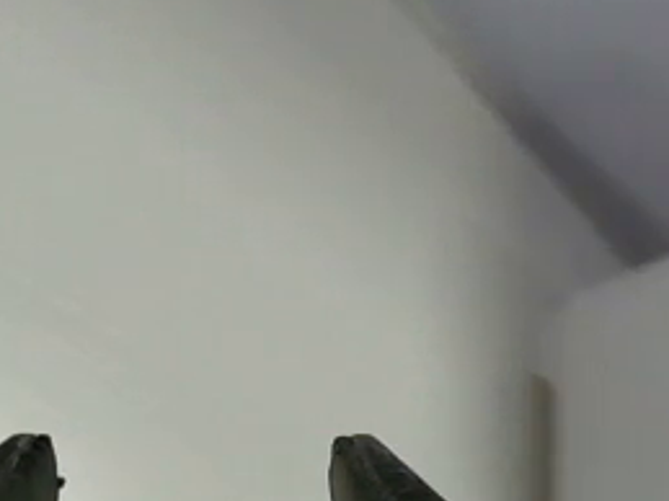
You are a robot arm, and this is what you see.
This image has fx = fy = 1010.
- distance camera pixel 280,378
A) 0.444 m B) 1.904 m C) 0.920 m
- A
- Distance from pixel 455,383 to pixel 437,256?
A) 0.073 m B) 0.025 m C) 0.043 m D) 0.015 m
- A
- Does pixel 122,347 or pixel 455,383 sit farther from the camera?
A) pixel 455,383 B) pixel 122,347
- A
